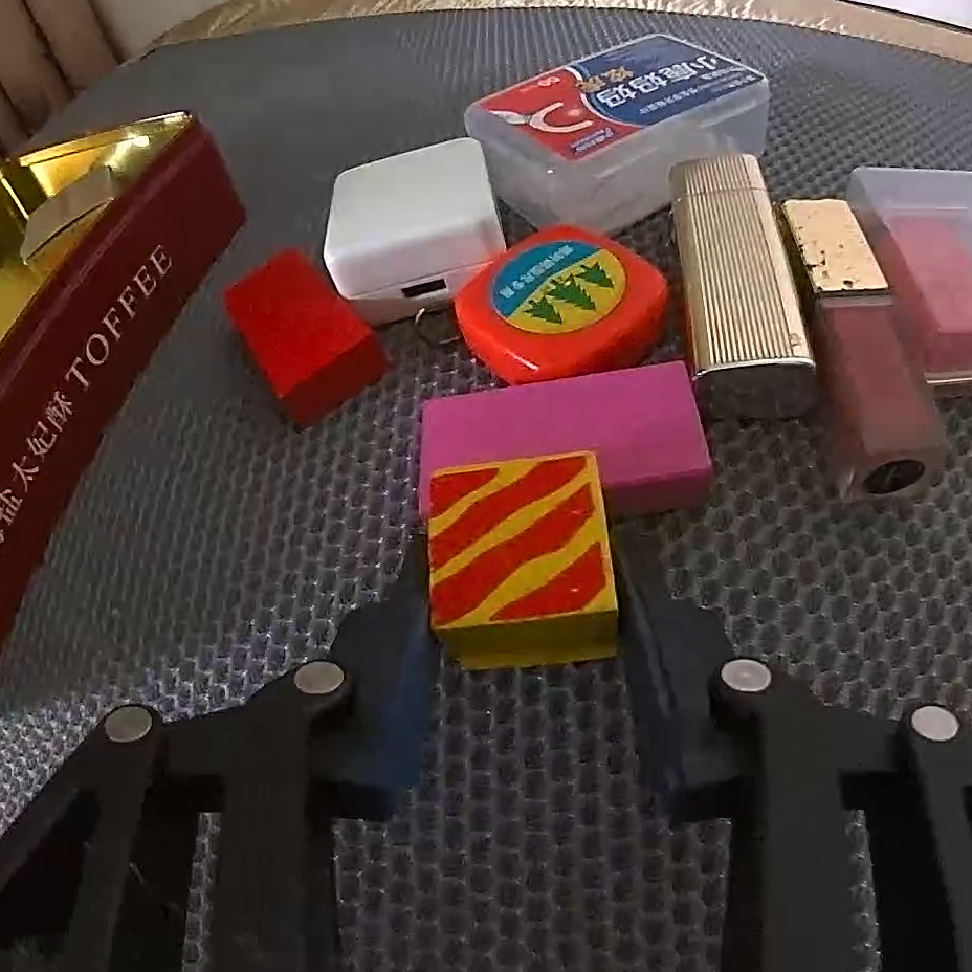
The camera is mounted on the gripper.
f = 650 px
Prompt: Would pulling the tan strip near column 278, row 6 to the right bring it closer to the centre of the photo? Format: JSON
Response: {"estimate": "yes"}

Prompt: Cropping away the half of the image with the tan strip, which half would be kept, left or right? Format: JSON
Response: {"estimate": "right"}

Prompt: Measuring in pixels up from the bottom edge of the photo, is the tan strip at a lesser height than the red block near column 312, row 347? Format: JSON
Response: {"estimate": "no"}

